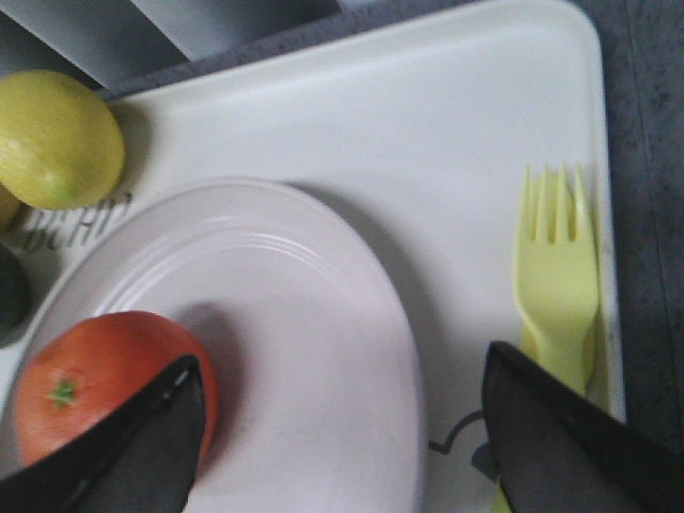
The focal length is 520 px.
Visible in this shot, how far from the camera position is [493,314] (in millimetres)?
180

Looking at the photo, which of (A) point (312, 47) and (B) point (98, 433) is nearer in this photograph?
(B) point (98, 433)

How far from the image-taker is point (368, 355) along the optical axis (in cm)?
19.5

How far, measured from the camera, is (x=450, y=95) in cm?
22.0

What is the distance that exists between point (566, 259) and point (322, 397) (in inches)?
3.89

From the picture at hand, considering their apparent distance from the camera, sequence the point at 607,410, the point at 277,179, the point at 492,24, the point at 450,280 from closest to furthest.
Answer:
the point at 607,410
the point at 450,280
the point at 492,24
the point at 277,179

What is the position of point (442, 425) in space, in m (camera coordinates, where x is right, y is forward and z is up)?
(0.035, 0.175, -0.060)

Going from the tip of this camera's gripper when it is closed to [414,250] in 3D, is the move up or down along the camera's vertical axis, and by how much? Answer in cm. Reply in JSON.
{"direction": "up", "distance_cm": 2.9}

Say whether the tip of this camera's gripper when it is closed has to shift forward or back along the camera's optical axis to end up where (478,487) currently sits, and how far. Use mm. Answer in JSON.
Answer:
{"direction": "forward", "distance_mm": 48}

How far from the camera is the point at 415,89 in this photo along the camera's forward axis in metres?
0.23

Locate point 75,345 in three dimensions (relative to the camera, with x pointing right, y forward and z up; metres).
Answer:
(-0.090, 0.181, -0.035)

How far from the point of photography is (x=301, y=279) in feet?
0.72

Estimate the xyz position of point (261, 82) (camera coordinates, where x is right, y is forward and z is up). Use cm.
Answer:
(-3.9, 26.8, 8.2)

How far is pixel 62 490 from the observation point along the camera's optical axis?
6.7cm

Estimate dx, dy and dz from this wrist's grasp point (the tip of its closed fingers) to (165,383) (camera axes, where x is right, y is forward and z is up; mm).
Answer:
(-35, -19, 6)

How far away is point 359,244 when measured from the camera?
0.20m

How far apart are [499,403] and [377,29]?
200mm

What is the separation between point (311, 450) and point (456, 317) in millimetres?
71

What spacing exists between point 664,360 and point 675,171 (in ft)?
0.20

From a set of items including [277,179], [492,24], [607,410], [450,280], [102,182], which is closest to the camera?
[607,410]

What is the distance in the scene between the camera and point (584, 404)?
0.282 ft

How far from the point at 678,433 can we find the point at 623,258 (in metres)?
0.05

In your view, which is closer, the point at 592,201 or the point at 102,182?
the point at 592,201

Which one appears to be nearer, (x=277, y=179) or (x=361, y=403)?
(x=361, y=403)

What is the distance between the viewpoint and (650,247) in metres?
0.17

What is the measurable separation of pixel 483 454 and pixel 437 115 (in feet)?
0.43

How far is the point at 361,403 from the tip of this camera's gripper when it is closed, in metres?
0.08
